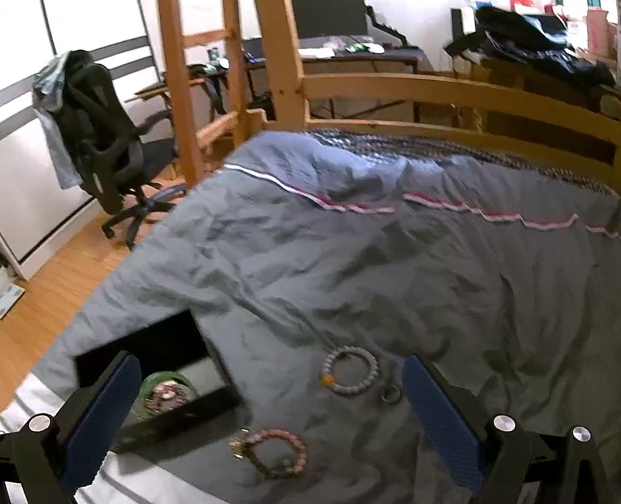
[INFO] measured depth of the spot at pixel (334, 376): 35.2 cm
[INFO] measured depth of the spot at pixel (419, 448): 26.6 cm
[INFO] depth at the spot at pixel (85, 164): 118.7 cm
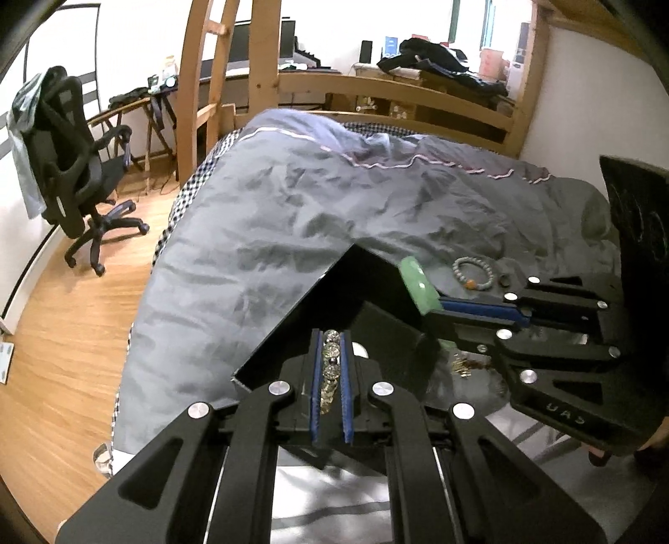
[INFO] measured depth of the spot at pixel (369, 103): 147.8 cm
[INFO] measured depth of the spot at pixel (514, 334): 9.5 cm
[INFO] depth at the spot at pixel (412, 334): 27.3 cm
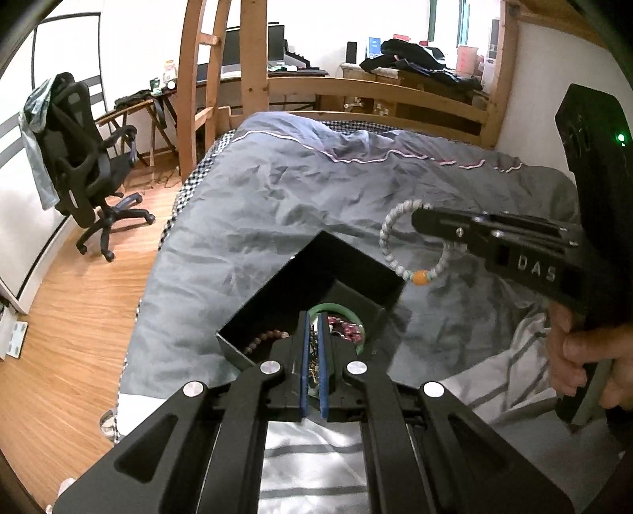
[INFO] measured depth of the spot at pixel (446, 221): 12.8 cm
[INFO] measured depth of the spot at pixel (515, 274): 7.8 cm
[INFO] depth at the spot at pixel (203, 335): 21.9 cm
